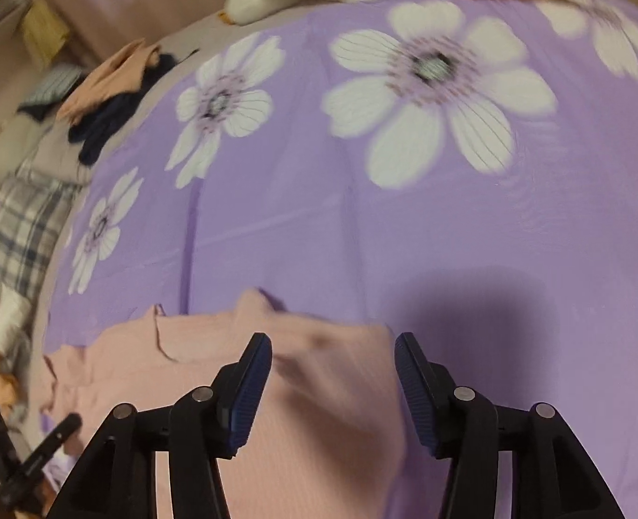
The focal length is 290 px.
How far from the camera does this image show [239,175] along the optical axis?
282 mm

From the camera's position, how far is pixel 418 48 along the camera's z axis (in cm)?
22.7

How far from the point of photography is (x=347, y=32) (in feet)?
0.862

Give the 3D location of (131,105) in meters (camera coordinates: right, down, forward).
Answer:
(-0.410, -0.333, 0.459)

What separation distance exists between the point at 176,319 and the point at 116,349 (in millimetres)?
117

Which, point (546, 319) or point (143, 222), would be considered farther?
point (143, 222)

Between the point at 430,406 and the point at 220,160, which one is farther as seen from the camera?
the point at 220,160

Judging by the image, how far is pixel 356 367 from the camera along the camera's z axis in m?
0.148

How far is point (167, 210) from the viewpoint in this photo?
328mm

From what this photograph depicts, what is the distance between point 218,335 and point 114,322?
0.668ft

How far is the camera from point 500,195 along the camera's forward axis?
165 mm

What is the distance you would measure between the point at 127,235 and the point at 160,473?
12.79 inches

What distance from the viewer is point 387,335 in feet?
0.510

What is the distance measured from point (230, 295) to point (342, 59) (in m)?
0.267

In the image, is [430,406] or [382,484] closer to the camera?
[430,406]

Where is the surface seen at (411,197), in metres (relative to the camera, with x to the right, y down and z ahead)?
(0.065, -0.044, 0.194)

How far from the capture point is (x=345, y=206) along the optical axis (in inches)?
8.41

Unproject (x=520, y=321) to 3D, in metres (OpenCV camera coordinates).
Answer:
(0.114, 0.035, 0.131)

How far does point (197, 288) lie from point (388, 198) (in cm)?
18.0

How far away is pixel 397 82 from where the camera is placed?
0.230m

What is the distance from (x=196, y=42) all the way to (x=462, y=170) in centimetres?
80.1

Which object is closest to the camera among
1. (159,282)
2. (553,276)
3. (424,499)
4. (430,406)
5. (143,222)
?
(430,406)

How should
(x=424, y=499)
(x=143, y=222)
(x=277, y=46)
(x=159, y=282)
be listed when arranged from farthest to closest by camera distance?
(x=143, y=222), (x=277, y=46), (x=159, y=282), (x=424, y=499)
